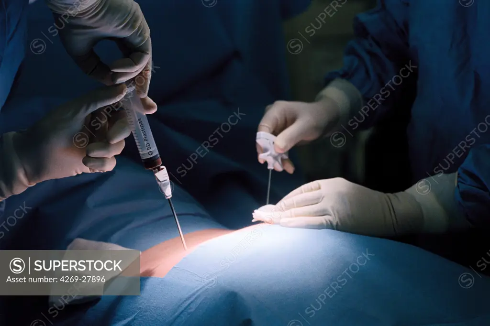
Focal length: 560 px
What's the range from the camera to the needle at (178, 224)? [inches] about 25.0 in
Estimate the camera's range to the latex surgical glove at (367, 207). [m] about 0.670 m
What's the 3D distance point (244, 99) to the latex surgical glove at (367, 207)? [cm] about 27.1 cm
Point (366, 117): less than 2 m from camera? yes
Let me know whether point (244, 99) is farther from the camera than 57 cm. yes
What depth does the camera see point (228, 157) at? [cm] about 83.8 cm
